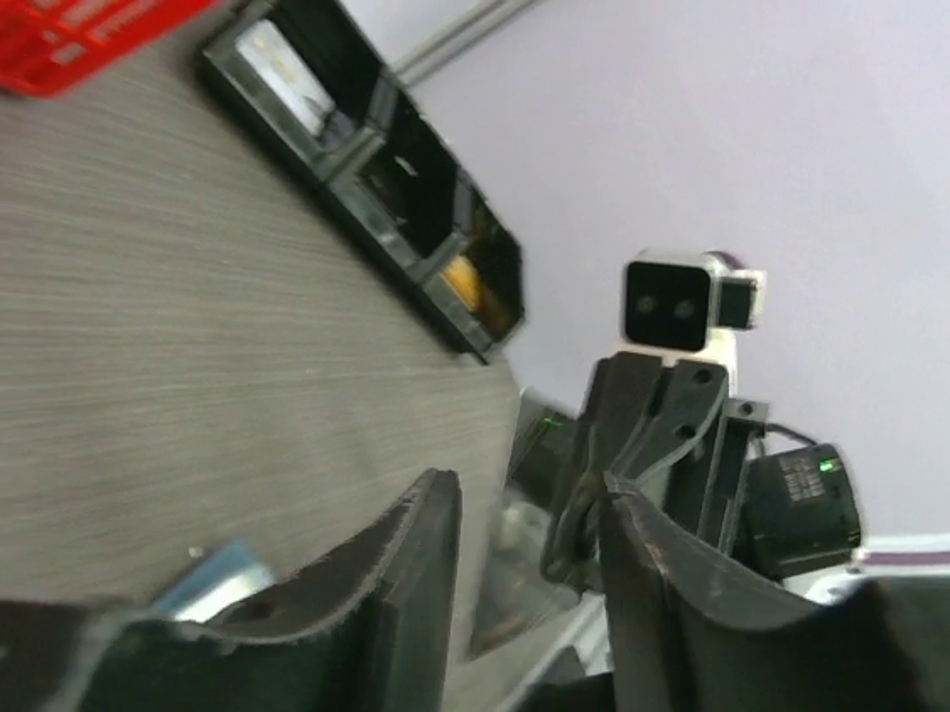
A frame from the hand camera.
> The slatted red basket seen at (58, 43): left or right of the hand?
left
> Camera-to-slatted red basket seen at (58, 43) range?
~31.7 centimetres
